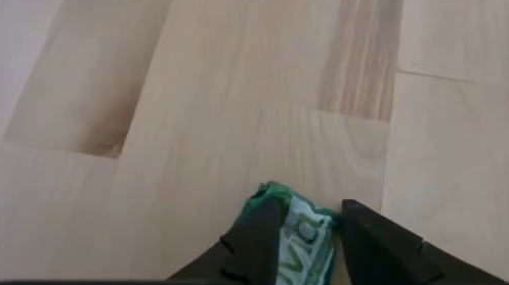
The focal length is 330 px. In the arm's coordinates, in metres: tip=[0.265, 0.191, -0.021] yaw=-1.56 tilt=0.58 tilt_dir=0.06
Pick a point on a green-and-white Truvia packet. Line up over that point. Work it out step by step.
Green-and-white Truvia packet: pixel (296, 251)
Spot straight below the gripper: (308, 213)
Error right in the picture ≈ -0.004 m
Error up in the picture ≈ -0.012 m
Picture right, in the arm's axes = (cos(yaw), sin(yaw)) = (cos(-1.56), sin(-1.56)) = (0.011, -1.000)
Picture up, in the arm's axes = (-sin(yaw), cos(yaw)) = (1.000, 0.011)
Move = error right × picture right + error up × picture up = -0.004 × (0.011, -1.000) + (-0.012) × (1.000, 0.011) = (-0.012, 0.004) m
Goal = tip + move = (0.265, 0.191) + (-0.012, 0.004) = (0.253, 0.195) m
Length of the move = √((-0.012)² + 0.004²) = 0.013 m
Lined up to begin with (within 0.02 m)? 0.013 < 0.02, so yes
